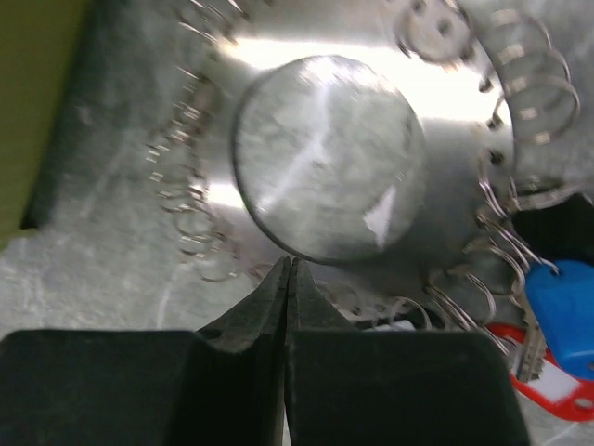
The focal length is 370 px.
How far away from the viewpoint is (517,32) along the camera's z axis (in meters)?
0.110

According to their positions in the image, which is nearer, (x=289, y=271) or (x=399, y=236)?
(x=289, y=271)

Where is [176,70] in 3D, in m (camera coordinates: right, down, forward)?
(-0.059, -0.070, 0.169)

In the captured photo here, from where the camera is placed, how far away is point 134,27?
0.172m

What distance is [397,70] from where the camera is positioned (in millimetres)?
128

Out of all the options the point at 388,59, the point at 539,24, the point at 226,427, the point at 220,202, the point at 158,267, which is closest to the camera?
the point at 226,427

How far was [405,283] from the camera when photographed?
0.152m

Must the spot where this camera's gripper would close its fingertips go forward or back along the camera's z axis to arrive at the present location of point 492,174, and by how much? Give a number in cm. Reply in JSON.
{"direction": "back", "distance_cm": 2.4}

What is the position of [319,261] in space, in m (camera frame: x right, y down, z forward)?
(0.007, 0.018, 0.168)

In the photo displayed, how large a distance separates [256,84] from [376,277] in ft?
0.318

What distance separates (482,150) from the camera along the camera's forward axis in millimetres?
125

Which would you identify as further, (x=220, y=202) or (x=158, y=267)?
(x=158, y=267)

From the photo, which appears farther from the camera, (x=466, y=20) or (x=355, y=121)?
(x=355, y=121)

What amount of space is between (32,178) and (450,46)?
0.233 meters

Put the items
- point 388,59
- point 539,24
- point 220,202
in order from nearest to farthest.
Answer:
1. point 539,24
2. point 388,59
3. point 220,202

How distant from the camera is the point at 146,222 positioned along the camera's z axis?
0.212 metres

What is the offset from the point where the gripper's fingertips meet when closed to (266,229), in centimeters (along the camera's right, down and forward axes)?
(-1.2, -1.4, 2.6)

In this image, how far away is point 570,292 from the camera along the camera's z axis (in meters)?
0.119

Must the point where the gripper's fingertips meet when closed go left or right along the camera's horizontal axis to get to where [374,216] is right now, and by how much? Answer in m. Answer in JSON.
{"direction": "right", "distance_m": 0.034}

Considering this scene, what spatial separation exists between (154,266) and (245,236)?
0.247ft

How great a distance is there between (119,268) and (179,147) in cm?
10.5

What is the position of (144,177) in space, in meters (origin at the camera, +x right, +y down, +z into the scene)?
(-0.088, -0.024, 0.201)

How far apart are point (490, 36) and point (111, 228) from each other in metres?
0.221

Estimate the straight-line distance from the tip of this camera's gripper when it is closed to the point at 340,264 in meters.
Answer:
0.026

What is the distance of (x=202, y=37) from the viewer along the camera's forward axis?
0.518 feet

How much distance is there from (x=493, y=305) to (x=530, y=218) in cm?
3.7

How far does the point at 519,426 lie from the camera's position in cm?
2.9
